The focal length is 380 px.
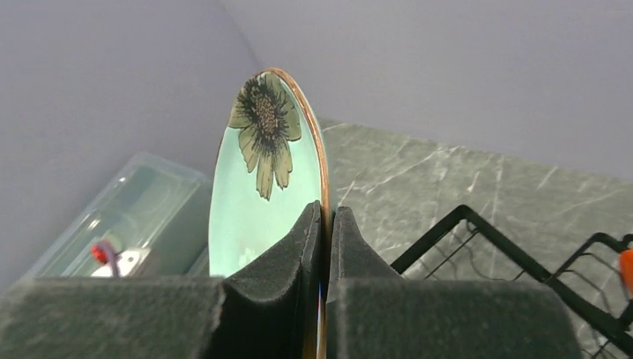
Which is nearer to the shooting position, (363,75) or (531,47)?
(531,47)

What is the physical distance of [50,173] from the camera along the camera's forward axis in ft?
2.077

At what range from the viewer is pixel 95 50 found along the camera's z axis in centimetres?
63.3

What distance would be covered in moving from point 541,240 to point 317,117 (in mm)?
558

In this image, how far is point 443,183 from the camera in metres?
0.703

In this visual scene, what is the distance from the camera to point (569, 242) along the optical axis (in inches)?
22.29

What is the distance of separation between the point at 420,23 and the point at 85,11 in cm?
52.0

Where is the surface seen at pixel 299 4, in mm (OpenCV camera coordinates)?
(-30, -316, 683)

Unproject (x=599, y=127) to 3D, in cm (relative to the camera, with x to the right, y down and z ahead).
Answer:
(42.9, -7.8, 54.3)

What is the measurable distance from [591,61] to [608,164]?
205mm

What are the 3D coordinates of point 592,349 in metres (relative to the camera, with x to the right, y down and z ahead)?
(0.364, 0.225, 0.482)

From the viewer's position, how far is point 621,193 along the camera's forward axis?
57.7 centimetres

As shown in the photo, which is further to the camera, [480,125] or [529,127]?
[480,125]

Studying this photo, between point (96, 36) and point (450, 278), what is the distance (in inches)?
27.07

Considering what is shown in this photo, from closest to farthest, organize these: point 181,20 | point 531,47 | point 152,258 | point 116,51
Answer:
point 152,258 → point 531,47 → point 116,51 → point 181,20

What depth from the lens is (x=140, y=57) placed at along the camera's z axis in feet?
2.274

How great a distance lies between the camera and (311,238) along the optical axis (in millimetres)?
106

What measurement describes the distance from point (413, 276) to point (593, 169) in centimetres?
35.4

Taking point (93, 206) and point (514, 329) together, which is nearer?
point (514, 329)

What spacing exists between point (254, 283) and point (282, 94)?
14.5 cm

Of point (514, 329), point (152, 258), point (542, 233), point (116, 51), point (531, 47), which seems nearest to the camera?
point (514, 329)

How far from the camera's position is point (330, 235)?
108 millimetres

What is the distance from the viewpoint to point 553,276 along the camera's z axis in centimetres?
52.2
